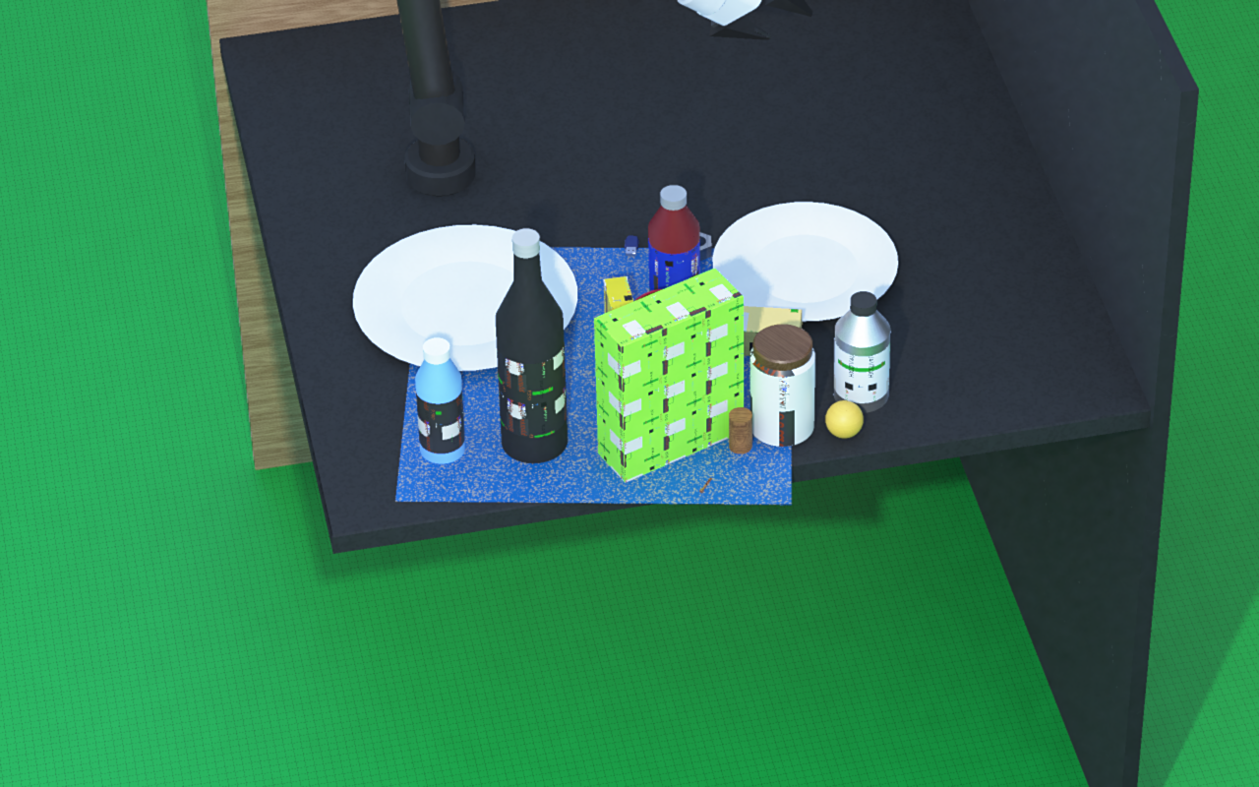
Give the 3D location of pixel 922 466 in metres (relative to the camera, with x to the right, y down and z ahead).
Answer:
(0.405, 0.101, 5.960)

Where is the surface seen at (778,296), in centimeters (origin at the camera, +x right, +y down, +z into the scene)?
(17.6, -11.4, 507.9)

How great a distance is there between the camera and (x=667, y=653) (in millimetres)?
5697

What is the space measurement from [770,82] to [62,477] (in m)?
1.233

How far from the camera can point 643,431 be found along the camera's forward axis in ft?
15.794

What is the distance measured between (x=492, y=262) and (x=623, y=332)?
1.454 ft

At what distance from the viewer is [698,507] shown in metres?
5.907

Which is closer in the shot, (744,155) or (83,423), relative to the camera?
(744,155)

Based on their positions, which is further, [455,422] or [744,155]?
[744,155]

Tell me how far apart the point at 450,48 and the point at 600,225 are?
0.405 meters

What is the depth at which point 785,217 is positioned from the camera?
16.980 feet

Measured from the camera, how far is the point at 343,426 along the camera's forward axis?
4.929 metres

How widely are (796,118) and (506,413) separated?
70.6 cm

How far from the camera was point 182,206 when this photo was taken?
641.6 centimetres

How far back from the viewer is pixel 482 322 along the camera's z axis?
5054 millimetres

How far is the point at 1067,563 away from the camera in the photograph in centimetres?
543.7

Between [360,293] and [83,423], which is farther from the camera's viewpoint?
[83,423]
